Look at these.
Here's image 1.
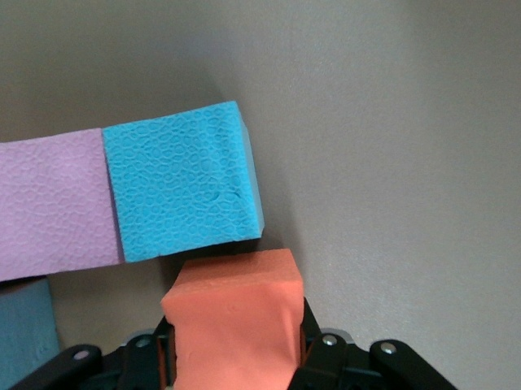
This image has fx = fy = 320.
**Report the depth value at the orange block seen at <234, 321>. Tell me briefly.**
Around 13.0 cm.

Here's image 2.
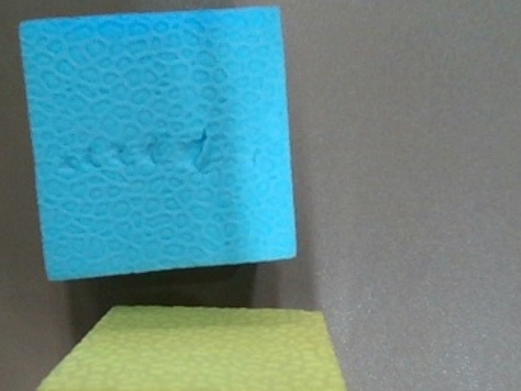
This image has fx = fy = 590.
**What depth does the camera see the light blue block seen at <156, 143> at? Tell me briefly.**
Roughly 13.7 cm from the viewpoint.

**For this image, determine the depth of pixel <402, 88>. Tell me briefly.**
19.8 cm.

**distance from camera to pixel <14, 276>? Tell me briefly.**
It's about 19.6 cm away.

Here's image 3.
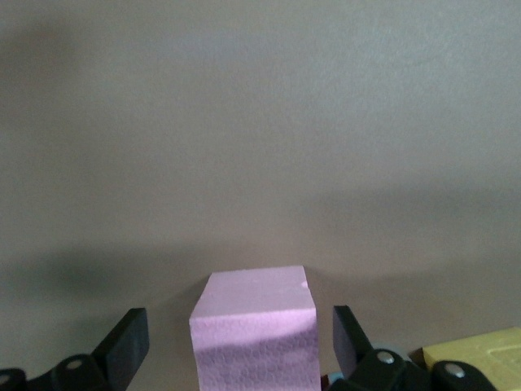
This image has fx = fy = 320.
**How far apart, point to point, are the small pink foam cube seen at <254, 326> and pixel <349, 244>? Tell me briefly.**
Straight line: 8.7 cm.

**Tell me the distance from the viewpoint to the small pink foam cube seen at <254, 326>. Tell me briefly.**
That's 14.5 cm.

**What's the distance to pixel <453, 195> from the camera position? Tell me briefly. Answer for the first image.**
19.1 cm from the camera.

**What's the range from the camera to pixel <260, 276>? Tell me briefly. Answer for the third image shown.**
About 19.1 cm from the camera.

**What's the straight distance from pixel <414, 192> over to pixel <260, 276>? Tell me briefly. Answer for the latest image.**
My estimate is 11.1 cm.

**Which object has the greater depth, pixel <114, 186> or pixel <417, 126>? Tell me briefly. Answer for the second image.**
My answer is pixel <417, 126>.

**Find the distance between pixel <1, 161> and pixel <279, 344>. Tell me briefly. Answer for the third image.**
roughly 20.6 cm

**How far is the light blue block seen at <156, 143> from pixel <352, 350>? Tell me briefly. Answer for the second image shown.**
Around 10.5 cm.

